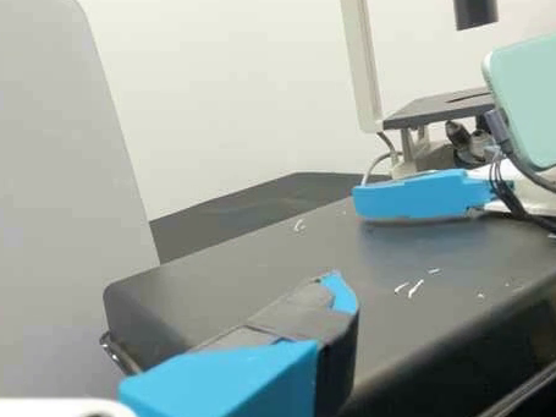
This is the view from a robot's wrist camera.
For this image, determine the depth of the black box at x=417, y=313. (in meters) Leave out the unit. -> 0.282
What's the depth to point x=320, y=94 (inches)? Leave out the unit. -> 51.7
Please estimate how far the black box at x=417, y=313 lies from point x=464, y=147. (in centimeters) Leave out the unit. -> 42.5
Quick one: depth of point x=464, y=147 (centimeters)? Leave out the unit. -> 66.1
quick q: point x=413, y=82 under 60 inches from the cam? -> yes
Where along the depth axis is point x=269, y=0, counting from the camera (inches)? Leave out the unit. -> 52.8
